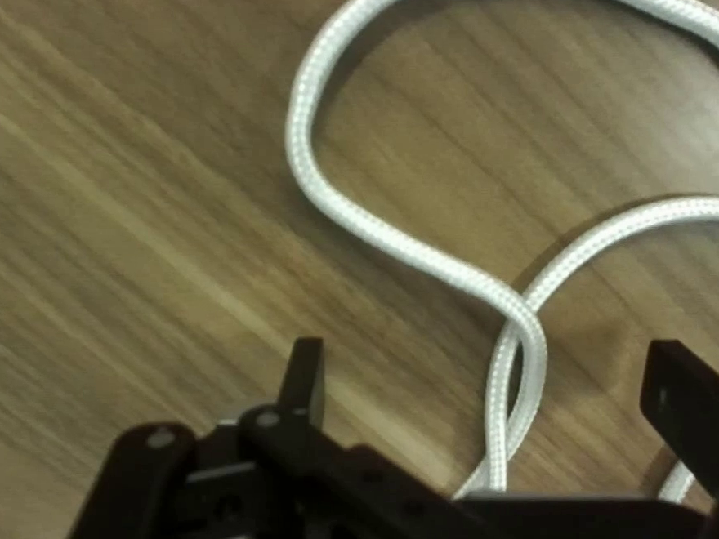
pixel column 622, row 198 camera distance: 154 millimetres
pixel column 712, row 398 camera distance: 126 millimetres
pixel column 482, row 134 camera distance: 150 millimetres
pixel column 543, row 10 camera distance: 141 millimetres
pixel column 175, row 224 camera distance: 158 millimetres
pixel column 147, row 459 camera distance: 101 millimetres
